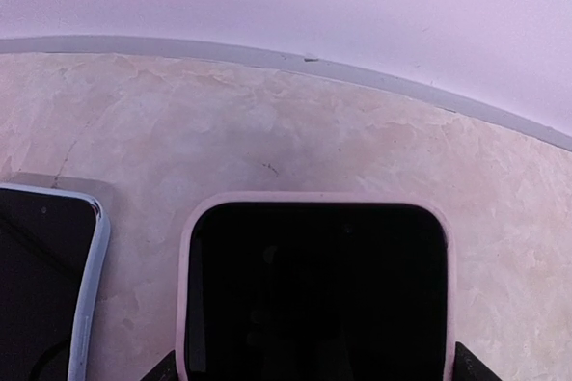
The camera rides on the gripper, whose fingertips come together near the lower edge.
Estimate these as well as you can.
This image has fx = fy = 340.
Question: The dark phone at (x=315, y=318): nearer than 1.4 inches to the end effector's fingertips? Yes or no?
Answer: yes

